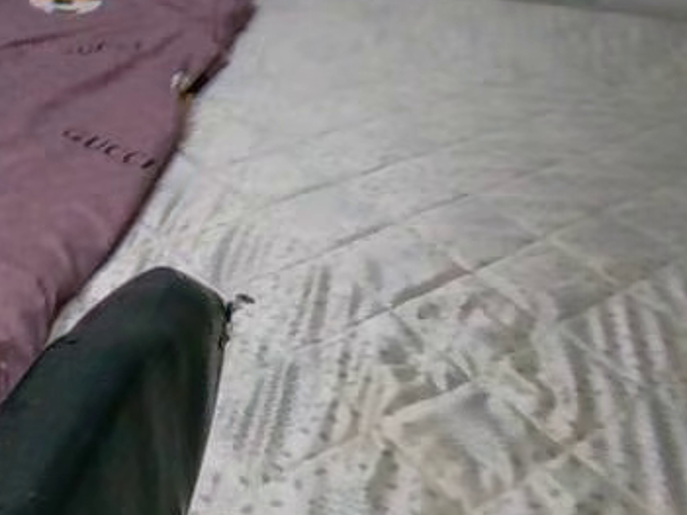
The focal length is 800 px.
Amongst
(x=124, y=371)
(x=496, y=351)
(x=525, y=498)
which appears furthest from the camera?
(x=496, y=351)

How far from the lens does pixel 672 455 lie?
539mm

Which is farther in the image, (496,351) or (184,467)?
(496,351)

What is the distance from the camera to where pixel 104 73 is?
3.075ft

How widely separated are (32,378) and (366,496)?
46.0 centimetres

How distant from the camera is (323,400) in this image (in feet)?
1.891

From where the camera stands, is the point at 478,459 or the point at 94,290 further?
the point at 94,290

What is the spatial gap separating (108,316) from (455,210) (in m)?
0.721

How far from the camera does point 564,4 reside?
4.370 feet

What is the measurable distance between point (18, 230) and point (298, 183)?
0.865 feet

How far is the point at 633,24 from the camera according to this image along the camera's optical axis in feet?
4.156

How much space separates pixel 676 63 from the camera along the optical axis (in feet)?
3.758

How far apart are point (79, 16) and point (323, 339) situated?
0.658m

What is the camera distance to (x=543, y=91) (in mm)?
1036

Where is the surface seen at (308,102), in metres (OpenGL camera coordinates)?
(-0.040, 0.185, -0.971)

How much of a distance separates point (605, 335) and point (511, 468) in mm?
172

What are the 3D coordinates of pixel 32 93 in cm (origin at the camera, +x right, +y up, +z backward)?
(-32.8, 17.5, -89.0)

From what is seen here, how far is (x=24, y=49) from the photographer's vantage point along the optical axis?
0.988 meters

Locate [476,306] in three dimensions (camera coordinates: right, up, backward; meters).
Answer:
(0.113, -0.041, -0.666)

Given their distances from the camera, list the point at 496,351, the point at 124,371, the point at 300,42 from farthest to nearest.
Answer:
the point at 300,42
the point at 496,351
the point at 124,371

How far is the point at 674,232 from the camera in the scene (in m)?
0.773

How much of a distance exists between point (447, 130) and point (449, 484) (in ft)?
1.668
